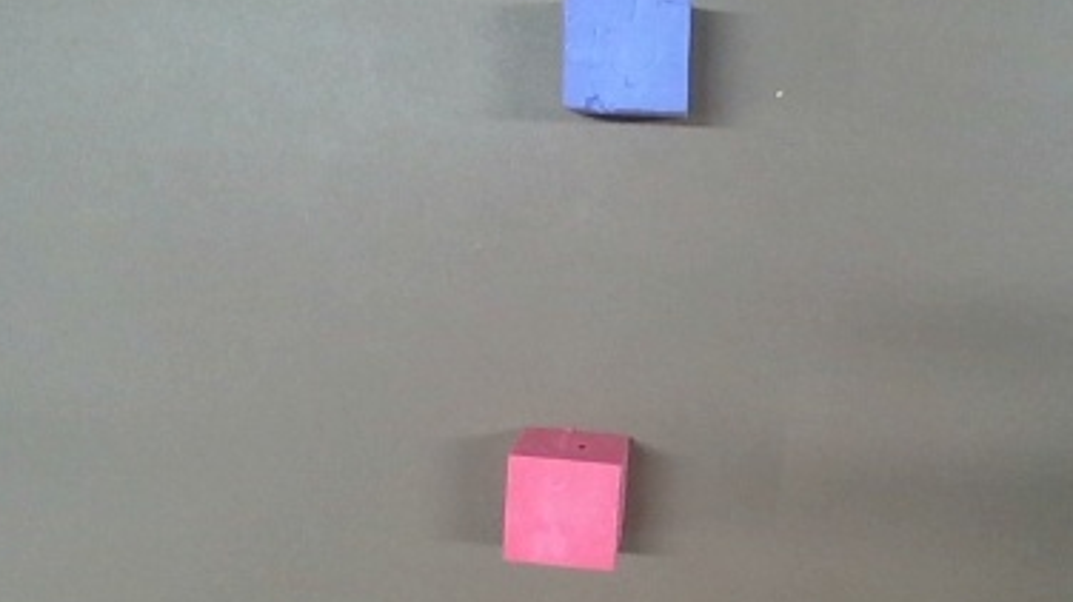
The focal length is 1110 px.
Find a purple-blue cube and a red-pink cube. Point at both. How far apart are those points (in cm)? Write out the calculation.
Purple-blue cube: pixel (623, 29), depth ≈ 53.5 cm
Red-pink cube: pixel (566, 477), depth ≈ 57.9 cm
Gap in the image plane ≈ 22.3 cm
Depth gap = 57.9 - 53.5 = 4.4 cm
Straight-line distance = √(gap in the image plane² + depth gap²) = √(22.3² + 4.4²) = 22.7 cm
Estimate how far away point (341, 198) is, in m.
0.614
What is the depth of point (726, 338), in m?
0.620
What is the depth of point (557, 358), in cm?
62.7
